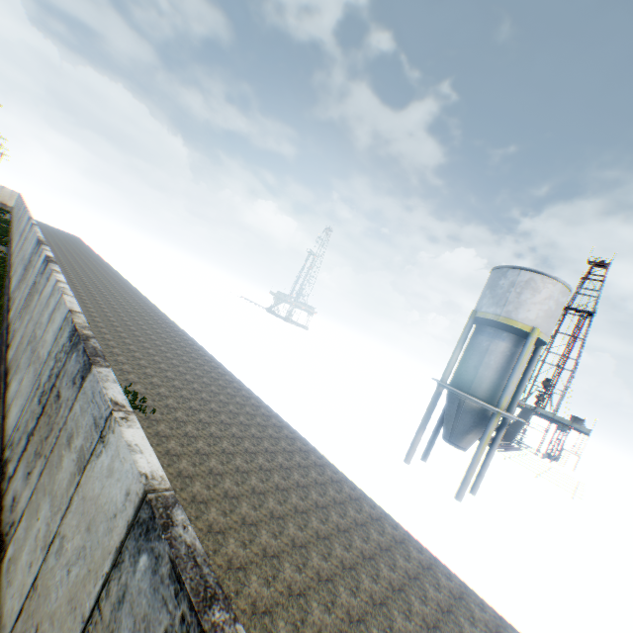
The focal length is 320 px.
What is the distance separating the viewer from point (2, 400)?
731 centimetres

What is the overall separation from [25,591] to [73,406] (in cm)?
190

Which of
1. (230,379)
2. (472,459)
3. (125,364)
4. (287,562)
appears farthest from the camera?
(230,379)

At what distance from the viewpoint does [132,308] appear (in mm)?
25719

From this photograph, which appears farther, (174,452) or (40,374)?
(174,452)

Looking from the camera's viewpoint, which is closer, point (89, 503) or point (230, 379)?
point (89, 503)

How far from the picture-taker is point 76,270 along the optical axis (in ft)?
101

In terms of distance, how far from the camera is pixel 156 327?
2312cm

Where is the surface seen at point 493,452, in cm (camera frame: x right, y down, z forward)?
(1022, 788, 1833)

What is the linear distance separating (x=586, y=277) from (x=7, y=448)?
7700cm

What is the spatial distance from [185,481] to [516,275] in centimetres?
1817

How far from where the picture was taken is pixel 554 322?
17.1 metres

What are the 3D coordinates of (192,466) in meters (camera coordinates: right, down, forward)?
(-3.69, 4.46, 9.41)

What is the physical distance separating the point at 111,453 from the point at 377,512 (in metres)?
11.2

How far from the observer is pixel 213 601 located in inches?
72.7

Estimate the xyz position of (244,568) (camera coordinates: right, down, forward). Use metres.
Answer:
(-1.55, 5.43, 6.83)

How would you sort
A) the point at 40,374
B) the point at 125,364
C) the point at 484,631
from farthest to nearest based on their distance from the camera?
the point at 125,364
the point at 484,631
the point at 40,374

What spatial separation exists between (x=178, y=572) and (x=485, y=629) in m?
10.5

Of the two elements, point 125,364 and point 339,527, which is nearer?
point 339,527

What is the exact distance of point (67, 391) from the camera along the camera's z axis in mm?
4457

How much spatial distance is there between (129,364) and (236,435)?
6363mm

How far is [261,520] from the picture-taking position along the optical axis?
8.48 meters

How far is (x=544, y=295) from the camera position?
54.5 feet
